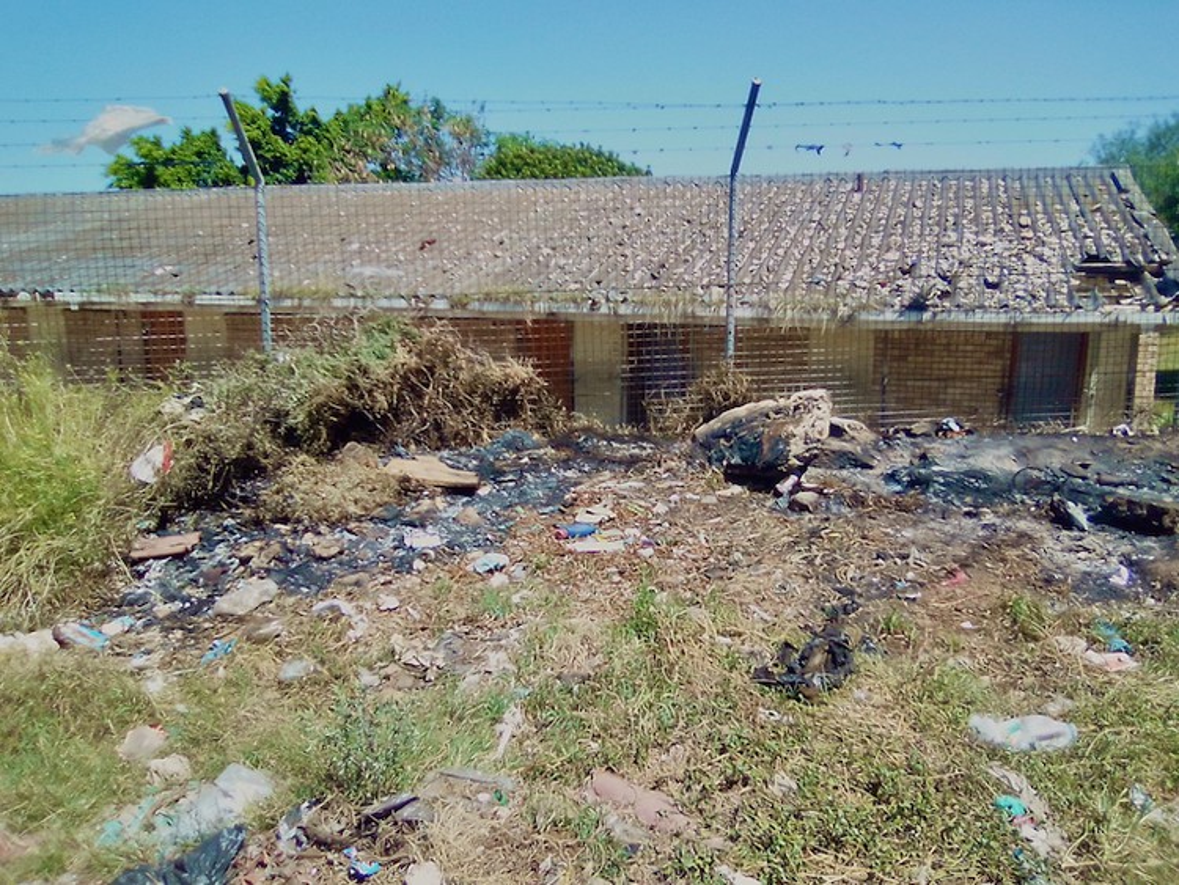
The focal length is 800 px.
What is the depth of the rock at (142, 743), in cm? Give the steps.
Endpoints: (119, 744), (166, 744)
Real span ≈ 18.1 cm
Span in the image = 166 − 119 = 47 px
Distance = focal length × real span / span in the image = 800 × 18.1 / 47 = 308.1 cm
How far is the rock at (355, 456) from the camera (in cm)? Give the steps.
Endpoints: (335, 454), (379, 459)
Real span ≈ 31.2 cm
Span in the image = √((379 − 335)² + (459 − 454)²) = 44 px
Distance = focal length × real span / span in the image = 800 × 31.2 / 44 = 567.3 cm
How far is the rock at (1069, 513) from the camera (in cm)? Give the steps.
Endpoints: (1049, 505), (1090, 526)
Real span ≈ 29.1 cm
Span in the image = √((1090 − 1049)² + (526 − 505)²) = 46 px
Distance = focal length × real span / span in the image = 800 × 29.1 / 46 = 506.1 cm
